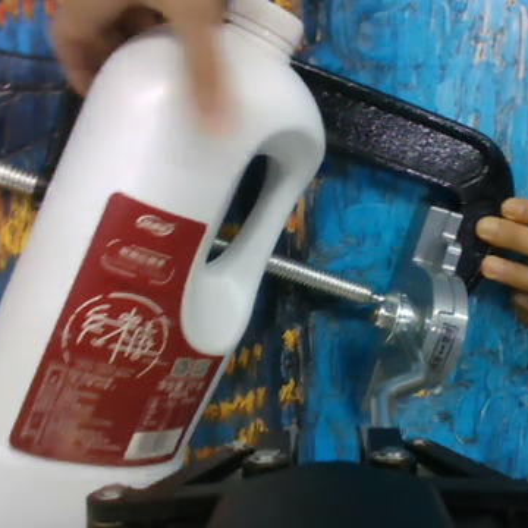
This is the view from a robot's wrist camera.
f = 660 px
Would a ruler show the red label at x=110, y=338 as wider than 6 cm?
Yes.
Estimate depth: the white jug at x=121, y=279. [centimetres] Reply in plain English.
About 30.7 cm from the camera.
What's your best estimate of how long the red label at x=110, y=338 is in centimetres? Reply in plain English.
It's 13.4 cm long.
